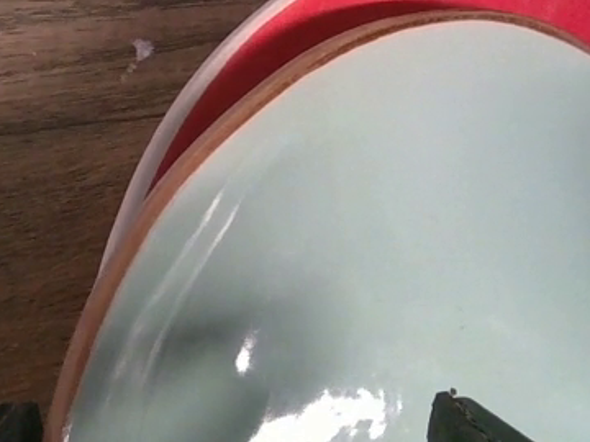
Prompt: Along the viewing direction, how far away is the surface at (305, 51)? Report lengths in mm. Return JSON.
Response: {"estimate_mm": 120}

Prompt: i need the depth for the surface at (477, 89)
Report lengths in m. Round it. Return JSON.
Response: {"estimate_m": 0.13}

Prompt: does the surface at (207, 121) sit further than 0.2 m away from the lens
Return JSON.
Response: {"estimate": false}

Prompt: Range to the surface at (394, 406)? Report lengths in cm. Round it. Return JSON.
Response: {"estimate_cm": 13}

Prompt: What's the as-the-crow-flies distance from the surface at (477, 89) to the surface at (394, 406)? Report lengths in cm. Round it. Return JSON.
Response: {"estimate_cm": 7}

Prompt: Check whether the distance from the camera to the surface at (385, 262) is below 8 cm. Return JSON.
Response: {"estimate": false}

